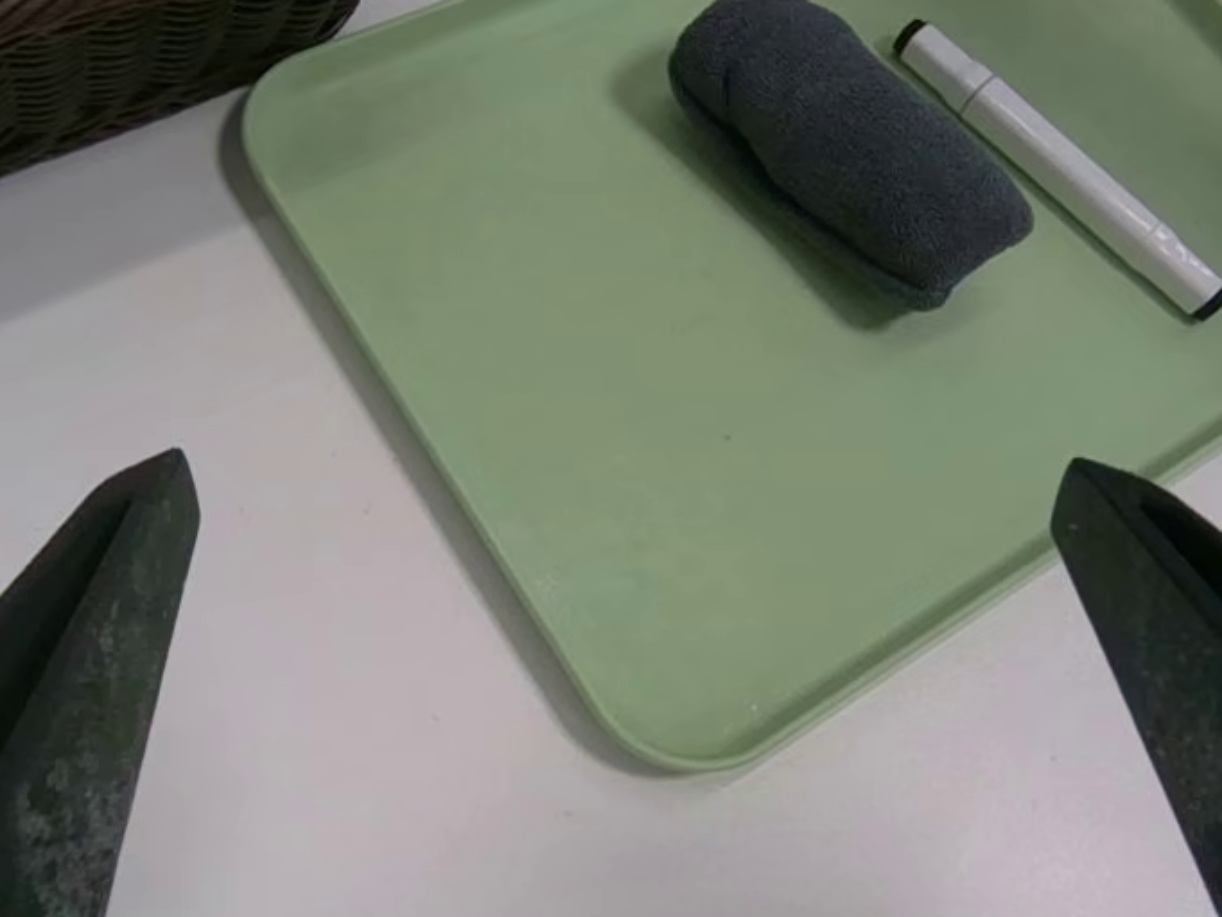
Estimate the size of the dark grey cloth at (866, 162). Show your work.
Actual span ≈ 12.0 cm
Opposite edges: (712, 7), (974, 270)
Span in pixels = √((974 − 712)² + (270 − 7)²) = 371 px
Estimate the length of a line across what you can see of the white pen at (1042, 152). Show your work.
Actual span ≈ 14.9 cm
Opposite edges: (904, 32), (1220, 307)
Span in pixels = √((1220 − 904)² + (307 − 32)²) = 419 px
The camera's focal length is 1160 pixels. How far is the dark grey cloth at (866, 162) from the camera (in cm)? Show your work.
Depth = focal length × actual span ÷ span in pixels = 1160 × 12.0 ÷ 371 = 37.5 cm
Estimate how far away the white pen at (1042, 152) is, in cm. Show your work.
Depth = focal length × actual span ÷ span in pixels = 1160 × 14.9 ÷ 419 = 41.3 cm
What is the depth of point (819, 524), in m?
0.36
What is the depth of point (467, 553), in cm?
34.3
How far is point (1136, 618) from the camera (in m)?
0.11
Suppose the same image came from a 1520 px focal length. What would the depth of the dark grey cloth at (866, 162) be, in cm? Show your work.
Depth = focal length × actual span ÷ span in pixels = 1520 × 12.0 ÷ 371 = 49.2 cm
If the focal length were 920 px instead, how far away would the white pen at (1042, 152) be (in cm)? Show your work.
Depth = focal length × actual span ÷ span in pixels = 920 × 14.9 ÷ 419 = 32.7 cm
